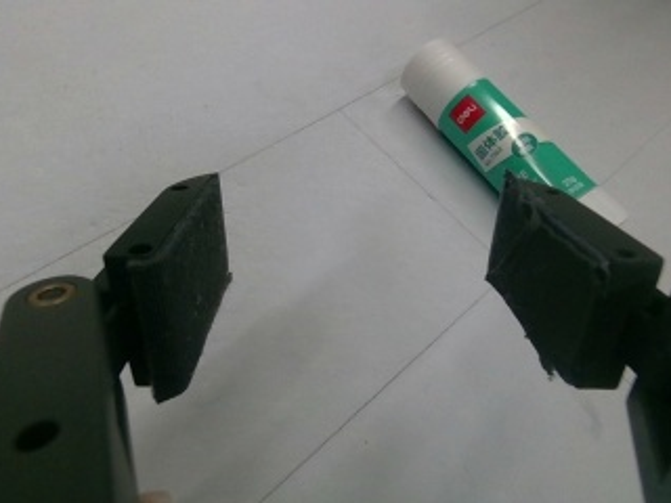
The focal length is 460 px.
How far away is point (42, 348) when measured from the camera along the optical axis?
6.2 centimetres

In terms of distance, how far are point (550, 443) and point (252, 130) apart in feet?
0.474

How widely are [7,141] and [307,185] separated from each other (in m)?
0.105

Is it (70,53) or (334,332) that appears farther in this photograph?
(70,53)

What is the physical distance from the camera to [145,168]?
6.21 inches

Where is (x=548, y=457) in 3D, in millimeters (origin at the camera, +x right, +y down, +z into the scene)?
(60, 59, 129)

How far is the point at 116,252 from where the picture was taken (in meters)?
0.075

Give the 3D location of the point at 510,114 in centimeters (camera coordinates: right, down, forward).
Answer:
(6.1, -4.8, 16.0)

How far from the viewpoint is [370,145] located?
179 millimetres

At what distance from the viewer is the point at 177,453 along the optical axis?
116 mm

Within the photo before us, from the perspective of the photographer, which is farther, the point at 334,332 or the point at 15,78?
the point at 15,78

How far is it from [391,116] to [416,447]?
4.99 inches

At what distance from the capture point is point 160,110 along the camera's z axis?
17.2 centimetres

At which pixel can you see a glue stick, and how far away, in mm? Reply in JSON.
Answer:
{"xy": [504, 130], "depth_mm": 159}

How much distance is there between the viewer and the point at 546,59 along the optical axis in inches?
8.68

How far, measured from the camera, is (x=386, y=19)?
219 millimetres

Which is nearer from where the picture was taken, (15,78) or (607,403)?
(607,403)

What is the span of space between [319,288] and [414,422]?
0.159ft
